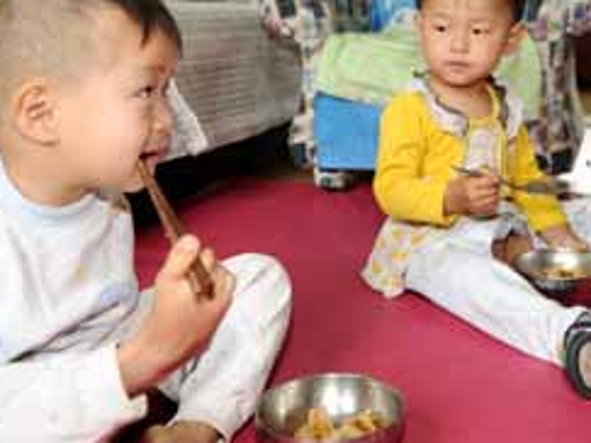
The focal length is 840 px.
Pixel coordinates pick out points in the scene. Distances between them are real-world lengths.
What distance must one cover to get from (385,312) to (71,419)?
686 mm

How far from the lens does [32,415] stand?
2.41ft

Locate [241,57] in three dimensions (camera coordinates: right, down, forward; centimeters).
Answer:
(-14, -45, 228)

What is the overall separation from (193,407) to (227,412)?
1.5 inches

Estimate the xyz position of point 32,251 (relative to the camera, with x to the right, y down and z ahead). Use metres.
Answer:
(-0.24, 0.02, 0.81)

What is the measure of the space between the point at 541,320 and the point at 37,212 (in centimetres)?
64

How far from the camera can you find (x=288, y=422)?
951 millimetres

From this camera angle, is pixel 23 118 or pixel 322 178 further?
pixel 322 178

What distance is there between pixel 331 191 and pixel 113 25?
1.47 meters

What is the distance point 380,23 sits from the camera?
97.6 inches

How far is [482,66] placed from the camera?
1314mm

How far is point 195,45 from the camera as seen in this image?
2001 millimetres

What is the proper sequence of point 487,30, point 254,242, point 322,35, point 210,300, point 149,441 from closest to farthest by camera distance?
1. point 210,300
2. point 149,441
3. point 487,30
4. point 254,242
5. point 322,35

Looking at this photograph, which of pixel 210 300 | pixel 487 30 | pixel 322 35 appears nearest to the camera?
pixel 210 300

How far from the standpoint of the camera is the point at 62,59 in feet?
2.49

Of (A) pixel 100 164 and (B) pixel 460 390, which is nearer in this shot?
(A) pixel 100 164

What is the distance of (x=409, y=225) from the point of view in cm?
138

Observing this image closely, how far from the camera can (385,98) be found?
205 cm

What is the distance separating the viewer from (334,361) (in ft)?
3.90

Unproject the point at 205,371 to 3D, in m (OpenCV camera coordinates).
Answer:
(-0.10, 0.17, 1.00)

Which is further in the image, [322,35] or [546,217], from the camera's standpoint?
[322,35]

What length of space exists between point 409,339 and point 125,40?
0.66 metres

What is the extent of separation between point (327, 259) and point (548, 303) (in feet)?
1.96
